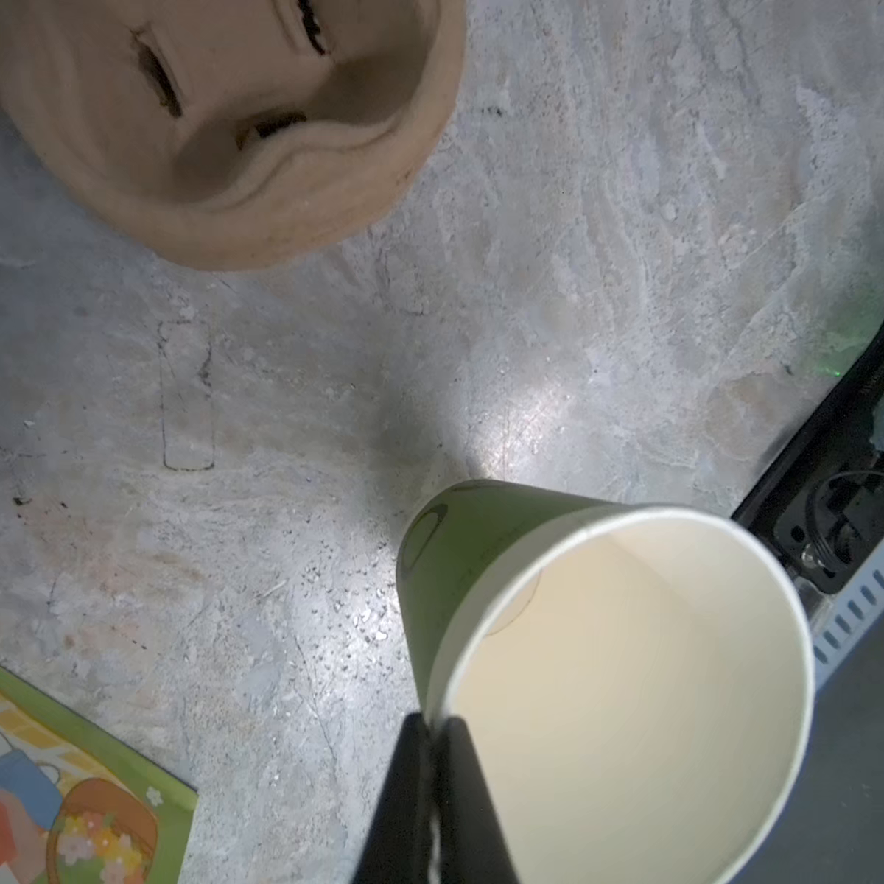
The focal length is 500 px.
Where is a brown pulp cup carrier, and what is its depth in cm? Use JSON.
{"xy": [237, 127], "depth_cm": 14.4}
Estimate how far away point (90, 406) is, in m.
0.184
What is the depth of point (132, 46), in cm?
12.5
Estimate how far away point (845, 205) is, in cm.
23.8
